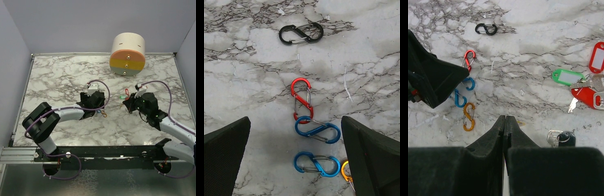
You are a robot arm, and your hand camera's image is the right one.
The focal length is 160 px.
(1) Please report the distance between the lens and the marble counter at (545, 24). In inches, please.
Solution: Its depth is about 10.9 in.
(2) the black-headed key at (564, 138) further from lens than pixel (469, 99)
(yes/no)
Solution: no
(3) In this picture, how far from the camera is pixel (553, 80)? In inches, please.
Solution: Roughly 9.8 in.
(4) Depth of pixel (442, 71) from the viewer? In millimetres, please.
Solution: Estimated at 226 mm.
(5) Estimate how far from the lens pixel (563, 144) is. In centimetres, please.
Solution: 21.6 cm.
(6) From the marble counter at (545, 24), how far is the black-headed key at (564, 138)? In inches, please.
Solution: It comes to 7.6 in.
